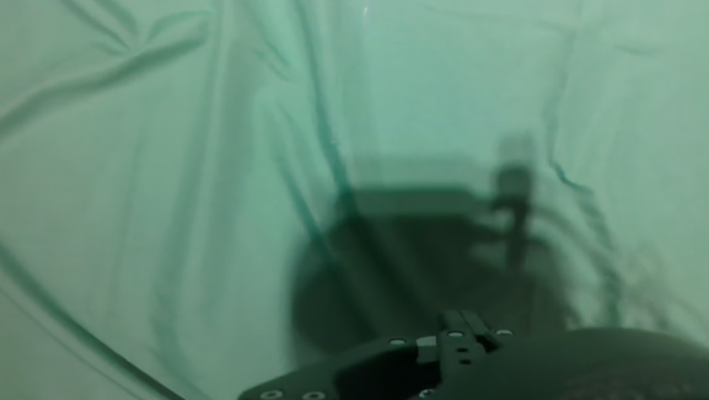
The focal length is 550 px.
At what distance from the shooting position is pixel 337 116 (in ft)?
1.338

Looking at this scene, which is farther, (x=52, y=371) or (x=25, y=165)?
(x=52, y=371)

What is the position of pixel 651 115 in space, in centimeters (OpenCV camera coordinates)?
(21.9, -6.2, 40.6)

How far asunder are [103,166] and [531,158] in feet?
1.041

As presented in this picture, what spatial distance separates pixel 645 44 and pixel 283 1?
0.855 feet

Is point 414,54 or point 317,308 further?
point 317,308

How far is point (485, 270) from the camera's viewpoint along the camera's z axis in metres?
0.431

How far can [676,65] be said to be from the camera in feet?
1.309

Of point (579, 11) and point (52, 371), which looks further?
point (52, 371)

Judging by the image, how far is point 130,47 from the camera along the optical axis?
0.399m

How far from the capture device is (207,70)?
40.2 cm

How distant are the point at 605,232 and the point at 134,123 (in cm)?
36.2

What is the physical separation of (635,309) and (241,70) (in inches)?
13.94

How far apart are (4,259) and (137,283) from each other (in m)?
0.101

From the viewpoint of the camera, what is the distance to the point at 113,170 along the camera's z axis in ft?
1.369

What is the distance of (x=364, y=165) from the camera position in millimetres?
415

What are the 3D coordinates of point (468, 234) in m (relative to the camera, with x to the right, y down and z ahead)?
(0.088, 0.026, 0.425)

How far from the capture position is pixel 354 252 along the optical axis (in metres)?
0.428

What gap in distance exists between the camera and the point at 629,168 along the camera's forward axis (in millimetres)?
414

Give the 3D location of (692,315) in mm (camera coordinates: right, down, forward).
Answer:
(268, 92, 437)

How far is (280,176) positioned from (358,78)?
0.092m
